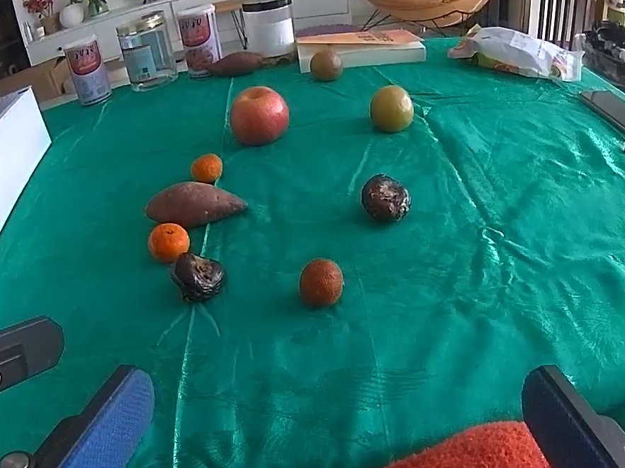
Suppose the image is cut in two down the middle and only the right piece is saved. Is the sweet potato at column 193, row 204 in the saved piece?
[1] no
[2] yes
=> [1] no
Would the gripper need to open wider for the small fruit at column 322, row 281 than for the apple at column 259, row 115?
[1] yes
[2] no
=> [2] no
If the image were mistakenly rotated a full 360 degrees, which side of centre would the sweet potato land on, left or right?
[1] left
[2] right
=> [1] left
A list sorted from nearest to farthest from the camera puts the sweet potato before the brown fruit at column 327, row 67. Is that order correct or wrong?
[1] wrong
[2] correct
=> [2] correct
